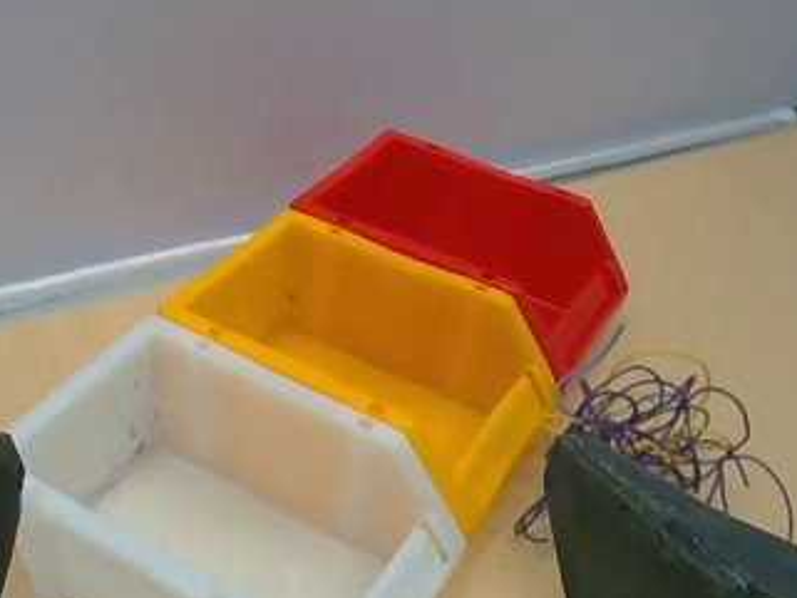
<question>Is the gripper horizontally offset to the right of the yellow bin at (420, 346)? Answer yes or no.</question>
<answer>no</answer>
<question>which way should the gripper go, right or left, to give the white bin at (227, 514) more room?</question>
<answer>right</answer>
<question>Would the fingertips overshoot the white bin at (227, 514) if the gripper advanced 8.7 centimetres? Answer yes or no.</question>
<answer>no</answer>
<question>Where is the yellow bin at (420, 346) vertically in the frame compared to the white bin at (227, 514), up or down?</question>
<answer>up</answer>
